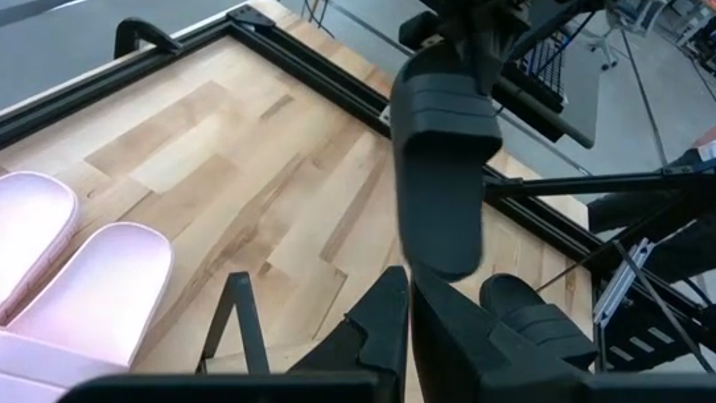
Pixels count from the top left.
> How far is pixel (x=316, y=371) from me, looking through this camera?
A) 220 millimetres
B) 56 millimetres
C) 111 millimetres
B
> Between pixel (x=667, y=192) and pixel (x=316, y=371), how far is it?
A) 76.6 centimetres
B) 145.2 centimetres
A
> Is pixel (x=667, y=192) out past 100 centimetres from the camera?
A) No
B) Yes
A
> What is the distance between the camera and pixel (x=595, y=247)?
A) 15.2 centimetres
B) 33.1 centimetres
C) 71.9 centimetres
C
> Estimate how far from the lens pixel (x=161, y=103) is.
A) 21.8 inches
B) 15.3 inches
A
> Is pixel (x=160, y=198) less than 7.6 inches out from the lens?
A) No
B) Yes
A
